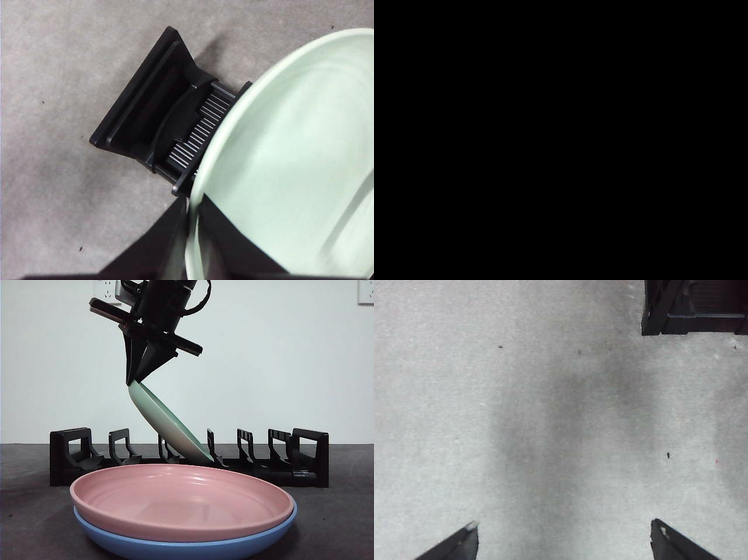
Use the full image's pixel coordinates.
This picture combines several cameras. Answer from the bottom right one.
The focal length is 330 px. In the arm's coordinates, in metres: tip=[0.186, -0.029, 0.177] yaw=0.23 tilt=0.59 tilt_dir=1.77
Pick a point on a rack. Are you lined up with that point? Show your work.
Rack: pixel (711, 307)
Where the gripper would land: (563, 529)
Gap right in the picture ~ 0.140 m
Gap up in the picture ~ 0.203 m
Picture right, in the arm's axes = (cos(yaw), sin(yaw)) = (cos(0.23), sin(0.23)) = (0.974, 0.228)
Picture up, in the arm's axes = (-sin(yaw), cos(yaw)) = (-0.228, 0.974)
Move = gap right * picture right + gap up * picture up = 0.140 * (0.974, 0.228) + 0.203 * (-0.228, 0.974) = (0.090, 0.230) m
Goal = tip + move = (0.186, -0.029) + (0.090, 0.230) = (0.276, 0.201) m
Distance to move = sqrt(0.090**2 + 0.230**2) = 0.247 m
Lined up (within 0.02 m)? 0.247 >= 0.02, so no
